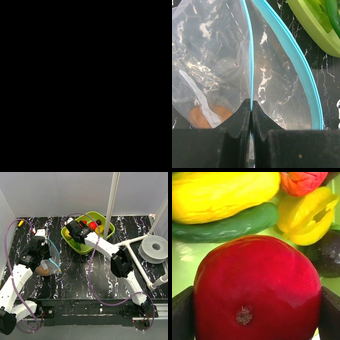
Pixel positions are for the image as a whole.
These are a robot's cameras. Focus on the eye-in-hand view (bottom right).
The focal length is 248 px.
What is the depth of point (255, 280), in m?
0.11
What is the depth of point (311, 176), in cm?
25.0
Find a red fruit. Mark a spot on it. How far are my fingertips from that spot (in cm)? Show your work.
Where the fingertips would meet: pixel (257, 290), depth ≈ 14.9 cm
Red fruit: pixel (258, 285), depth ≈ 10.9 cm
Forward = object depth - fingertip depth = 10.9 - 14.9 = -4.0 cm
Right of the fingertips ≈ 0.1 cm
Down from the fingertips ≈ -0.7 cm
Total distance = √(forward² + right² + down²) = √((-4.0)² + 0.1² + (-0.7)²) = 4.1 cm
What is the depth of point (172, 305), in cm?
10.9
